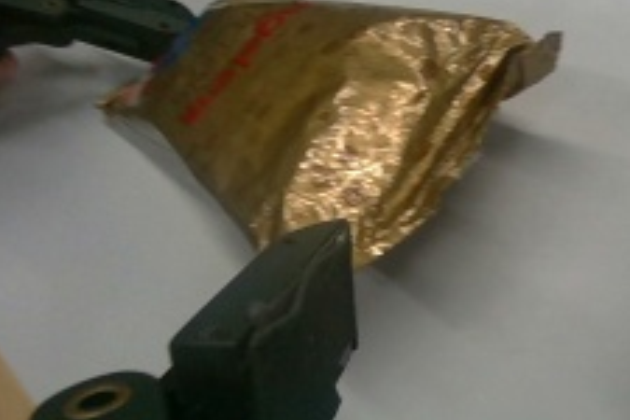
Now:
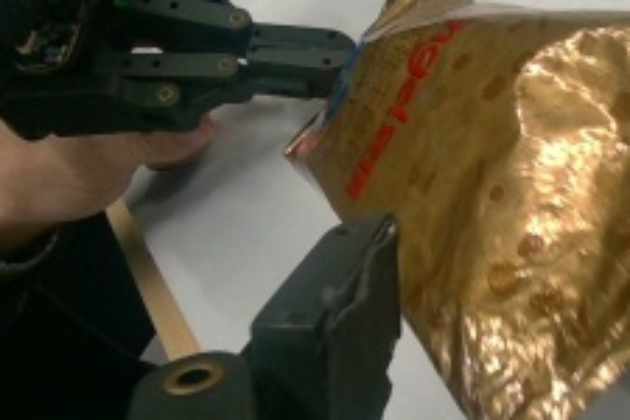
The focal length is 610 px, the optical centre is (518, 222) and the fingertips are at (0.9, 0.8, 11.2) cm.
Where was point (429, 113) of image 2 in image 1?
[270, 62]
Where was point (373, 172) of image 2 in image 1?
[211, 104]
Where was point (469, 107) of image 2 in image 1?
[307, 59]
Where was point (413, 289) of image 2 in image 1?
[239, 188]
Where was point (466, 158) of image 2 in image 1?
[300, 93]
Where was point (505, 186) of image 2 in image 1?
[332, 112]
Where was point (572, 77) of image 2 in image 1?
[394, 46]
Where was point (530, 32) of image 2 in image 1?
[365, 13]
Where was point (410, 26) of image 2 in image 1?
[258, 2]
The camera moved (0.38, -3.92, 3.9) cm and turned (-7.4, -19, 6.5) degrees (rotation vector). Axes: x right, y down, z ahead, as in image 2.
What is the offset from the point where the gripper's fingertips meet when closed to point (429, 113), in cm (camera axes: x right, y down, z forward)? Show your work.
In image 1: (270, 62)
Lens distortion: small
With the camera's turn undone = (270, 62) rotated by (7.4, 19, -6.5) degrees = (460, 8)
Shift in y = 8 - 113 = -105 px
Pixels from centre = 8 - 222 = -214 px
Depth = (focal length · move down - pixels from centre · move ahead) / shift = (610 · (-3.92) - (-214) · 3.9) / (-105) = (-2391.2 - (-834.6)) / (-105) = -1556.6 / (-105) = 14.8 cm
Right of the camera = (x - centre x) · depth / focal length = (429 - 518) · 14.8 / 610 = -2.2 cm
Down from the camera = (y - centre y) · depth / focal length = (113 - 222) · 14.8 / 610 = -2.6 cm
Offset = (right, down, depth) - fingertips = (-2.2, -2.6, 14.8) - (0.9, 0.8, 11.2) = (-3.1, -3.4, 3.6) cm
Between the fingers? no
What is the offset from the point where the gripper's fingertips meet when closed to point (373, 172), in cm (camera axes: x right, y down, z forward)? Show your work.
In image 1: (211, 104)
Lens distortion: small
With the camera's turn undone = (211, 104) rotated by (7.4, 19, -6.5) degrees = (416, 59)
Shift in y = 59 - 172 = -113 px
Pixels from centre = 59 - 222 = -163 px
Depth = (focal length · move down - pixels from centre · move ahead) / shift = (610 · (-3.92) - (-163) · 3.9) / (-113) = (-2391.2 - (-635.7)) / (-113) = -1755.5 / (-113) = 15.5 cm
Right of the camera = (x - centre x) · depth / focal length = (373 - 518) · 15.5 / 610 = -3.7 cm
Down from the camera = (y - centre y) · depth / focal length = (172 - 222) · 15.5 / 610 = -1.3 cm
Offset = (right, down, depth) - fingertips = (-3.7, -1.3, 15.5) - (0.9, 0.8, 11.2) = (-4.6, -2.1, 4.3) cm
Between the fingers? no
